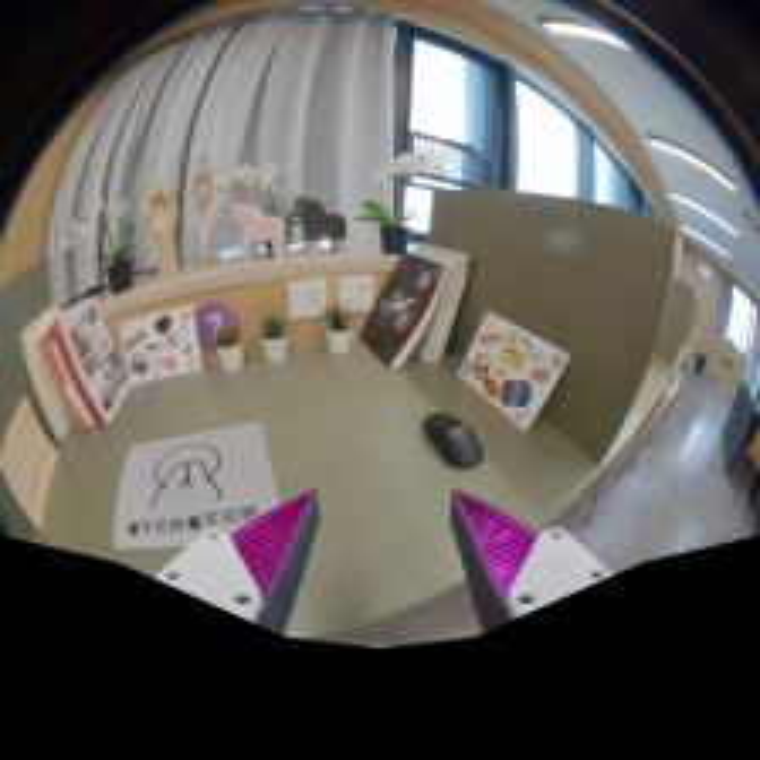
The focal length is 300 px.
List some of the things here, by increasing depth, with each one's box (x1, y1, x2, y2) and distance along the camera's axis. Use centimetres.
1. gray mouse pad: [115, 424, 278, 550]; 30.6 cm
2. black computer mouse: [424, 414, 482, 468]; 38.7 cm
3. wooden mannequin figure: [142, 180, 180, 278]; 42.1 cm
4. book: [458, 312, 570, 431]; 50.9 cm
5. wooden mannequin figure: [193, 153, 227, 251]; 51.5 cm
6. book: [119, 305, 204, 383]; 51.6 cm
7. white potted orchid: [234, 163, 299, 241]; 54.0 cm
8. book: [414, 244, 472, 363]; 55.8 cm
9. purple round card: [197, 302, 241, 353]; 56.2 cm
10. small potted plant: [214, 326, 244, 370]; 57.0 cm
11. pink horse figurine: [231, 204, 288, 258]; 58.3 cm
12. small potted plant: [261, 316, 288, 363]; 60.1 cm
13. book: [360, 254, 444, 366]; 62.4 cm
14. small potted plant: [326, 305, 353, 353]; 64.4 cm
15. white potted orchid: [356, 153, 444, 254]; 67.8 cm

